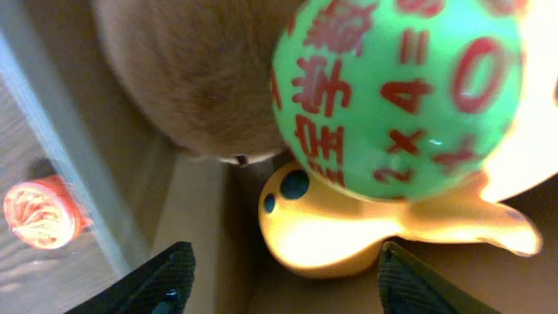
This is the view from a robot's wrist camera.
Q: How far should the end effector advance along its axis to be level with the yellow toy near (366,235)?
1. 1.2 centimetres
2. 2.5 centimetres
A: 1. 1.2 centimetres
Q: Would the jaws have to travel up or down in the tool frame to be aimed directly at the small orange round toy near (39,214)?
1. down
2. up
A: 1. down
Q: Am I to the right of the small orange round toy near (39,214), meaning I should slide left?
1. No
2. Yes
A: 2. Yes
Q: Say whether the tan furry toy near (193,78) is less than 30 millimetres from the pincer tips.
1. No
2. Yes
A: 1. No
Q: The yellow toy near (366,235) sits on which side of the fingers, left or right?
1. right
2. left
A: 1. right
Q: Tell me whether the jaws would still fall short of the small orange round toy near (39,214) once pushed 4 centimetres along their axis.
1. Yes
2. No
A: 1. Yes
